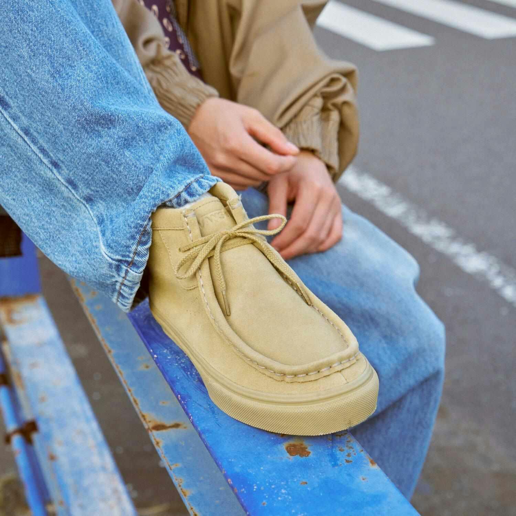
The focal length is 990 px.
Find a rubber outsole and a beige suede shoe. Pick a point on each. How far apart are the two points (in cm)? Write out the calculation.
Rubber outsole: at (286, 411), depth ≈ 82.9 cm
Beige suede shoe: at (254, 323), depth ≈ 87.4 cm
Gap across the image ≈ 7.6 cm
Depth gap = 87.4 - 82.9 = 4.5 cm
Total distance = sqrt(gap across the image^2 + depth gap^2) = sqrt(7.6^2 + 4.5^2) = 8.8 cm
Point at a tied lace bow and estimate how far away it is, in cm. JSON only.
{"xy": [223, 244], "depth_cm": 91.9}
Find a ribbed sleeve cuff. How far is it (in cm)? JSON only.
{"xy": [316, 135], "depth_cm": 116.9}
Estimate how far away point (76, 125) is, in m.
0.90
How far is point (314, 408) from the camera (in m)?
0.82
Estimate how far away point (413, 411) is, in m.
1.10
